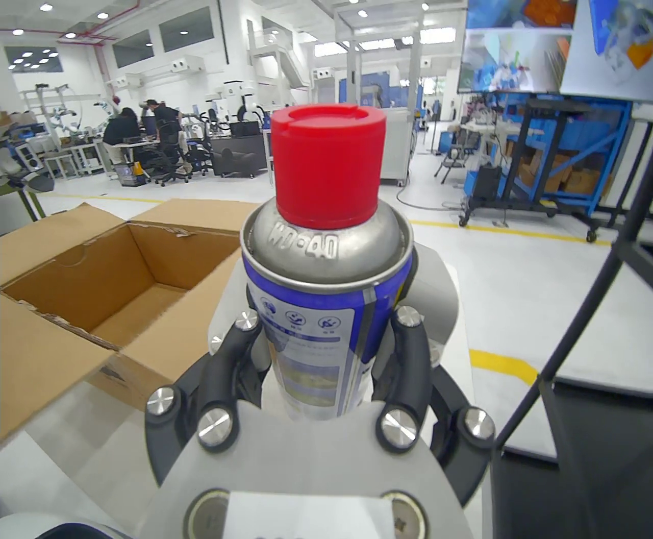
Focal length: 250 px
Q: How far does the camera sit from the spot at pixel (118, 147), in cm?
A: approximately 390.8 cm
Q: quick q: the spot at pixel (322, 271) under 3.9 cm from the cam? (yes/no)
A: no
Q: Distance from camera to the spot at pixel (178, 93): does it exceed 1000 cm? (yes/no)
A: no
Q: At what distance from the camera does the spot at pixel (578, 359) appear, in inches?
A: approximately 38.1 in
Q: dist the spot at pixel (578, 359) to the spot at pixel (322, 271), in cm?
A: approximately 150.5 cm
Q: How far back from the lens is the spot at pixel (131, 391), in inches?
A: approximately 10.6 in
